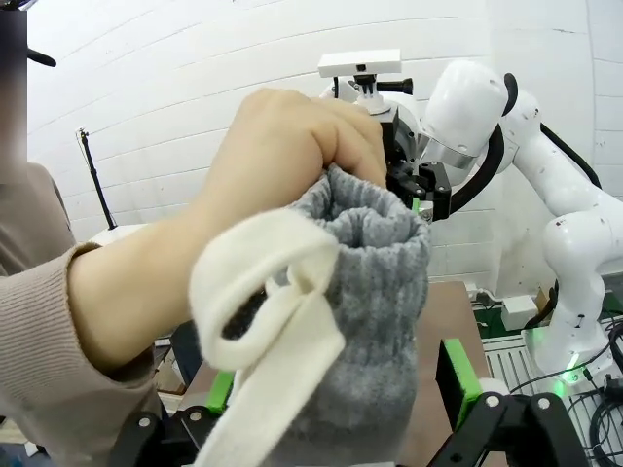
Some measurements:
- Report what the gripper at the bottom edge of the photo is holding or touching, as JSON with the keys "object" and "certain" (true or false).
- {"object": "possibly a soft grey fabric pouch that is between the jaws", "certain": false}
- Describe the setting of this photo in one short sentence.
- It is an indoor robot workspace with a brown table in front of a white-painted block wall.
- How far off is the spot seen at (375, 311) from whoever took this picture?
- 8.5 cm
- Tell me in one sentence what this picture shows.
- A person's hand holds a fuzzy grey fabric pouch with a cream ribbon bow in front of the camera, with black and green gripper jaws at the bottom and a white robot arm behind.
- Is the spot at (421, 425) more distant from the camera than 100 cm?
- nope
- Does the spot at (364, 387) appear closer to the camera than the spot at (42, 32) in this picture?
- yep
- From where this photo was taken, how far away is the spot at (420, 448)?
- 45.9 cm
